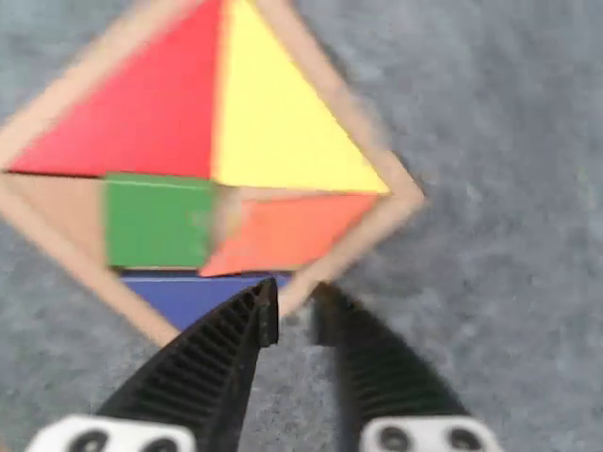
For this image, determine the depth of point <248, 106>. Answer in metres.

0.16 metres

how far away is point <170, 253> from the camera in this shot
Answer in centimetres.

17 centimetres

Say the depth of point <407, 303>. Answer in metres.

0.20 metres

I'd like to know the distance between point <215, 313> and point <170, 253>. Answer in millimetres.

61 millimetres

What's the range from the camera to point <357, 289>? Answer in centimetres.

19 centimetres

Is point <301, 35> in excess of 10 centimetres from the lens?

Yes

